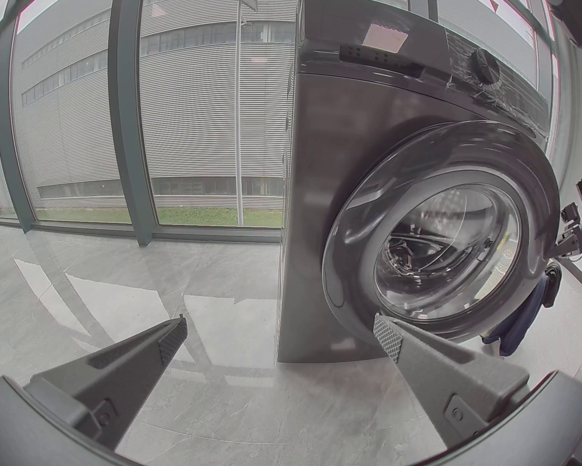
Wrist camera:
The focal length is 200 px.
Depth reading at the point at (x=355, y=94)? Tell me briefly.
About 0.218 metres from the camera.
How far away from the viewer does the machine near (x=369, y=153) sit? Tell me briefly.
Depth: 0.262 metres.
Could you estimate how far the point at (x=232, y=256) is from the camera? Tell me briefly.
Looks like 1.031 metres.
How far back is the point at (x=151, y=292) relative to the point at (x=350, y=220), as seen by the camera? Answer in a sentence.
The point at (x=151, y=292) is 0.470 metres farther back.
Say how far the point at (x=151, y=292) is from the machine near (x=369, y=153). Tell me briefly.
About 0.946 metres apart.
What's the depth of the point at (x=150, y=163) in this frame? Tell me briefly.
Roughly 0.929 metres from the viewpoint.
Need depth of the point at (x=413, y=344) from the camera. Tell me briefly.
Somewhere near 0.070 metres.
